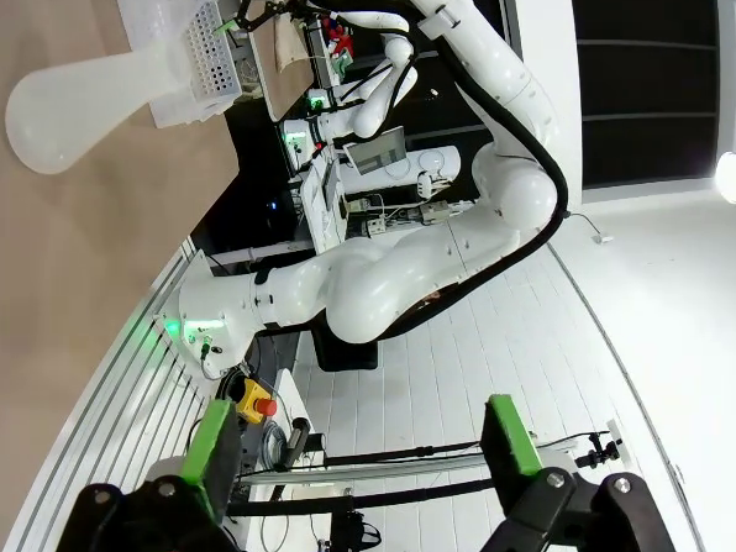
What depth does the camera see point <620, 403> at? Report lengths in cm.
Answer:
261.4 cm
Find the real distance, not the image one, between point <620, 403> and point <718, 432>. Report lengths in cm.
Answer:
76.6 cm
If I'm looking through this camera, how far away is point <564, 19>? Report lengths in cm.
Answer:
356.9 cm
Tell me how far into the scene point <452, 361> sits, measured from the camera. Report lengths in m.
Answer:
3.325 m
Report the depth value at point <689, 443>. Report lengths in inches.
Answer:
86.0 in
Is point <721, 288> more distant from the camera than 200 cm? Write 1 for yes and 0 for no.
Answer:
1
